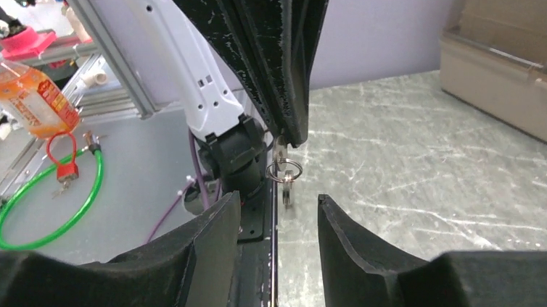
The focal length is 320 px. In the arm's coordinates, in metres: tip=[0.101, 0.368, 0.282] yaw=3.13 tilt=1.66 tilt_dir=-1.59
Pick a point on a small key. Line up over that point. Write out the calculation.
Small key: pixel (289, 204)
Going straight down, the gripper lands at: (277, 200)
Error right in the picture ≈ -0.039 m, ignoring height (the point only appears right of the landing spot because of the viewpoint)
Error up in the picture ≈ 0.198 m
Picture right, in the arm's axes = (cos(yaw), sin(yaw)) = (cos(3.13), sin(3.13)) = (-1.000, 0.012)
Picture up, in the arm's axes = (-sin(yaw), cos(yaw)) = (-0.012, -1.000)
Move = error right × picture right + error up × picture up = -0.039 × (-1.000, 0.012) + 0.198 × (-0.012, -1.000) = (0.037, -0.198) m
Goal = tip + move = (0.101, 0.368) + (0.037, -0.198) = (0.138, 0.170) m
Distance to move = √(0.037² + (-0.198)²) = 0.201 m
Already lined up (within 0.02 m)? 0.201 ≥ 0.02, so no
